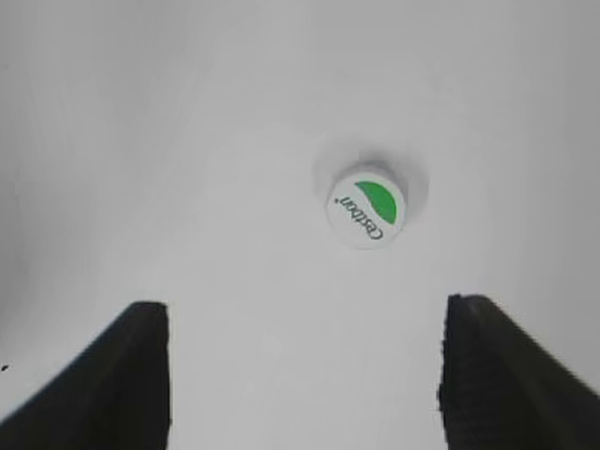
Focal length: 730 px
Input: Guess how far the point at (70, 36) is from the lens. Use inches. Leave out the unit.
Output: 11.2
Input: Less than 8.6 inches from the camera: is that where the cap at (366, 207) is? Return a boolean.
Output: false
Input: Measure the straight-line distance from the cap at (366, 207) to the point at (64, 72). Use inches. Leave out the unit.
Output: 5.1
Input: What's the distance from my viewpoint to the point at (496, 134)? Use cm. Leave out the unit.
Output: 27.5
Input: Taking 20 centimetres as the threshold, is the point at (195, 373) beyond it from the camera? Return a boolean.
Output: true
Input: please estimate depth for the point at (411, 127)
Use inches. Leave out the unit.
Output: 10.9
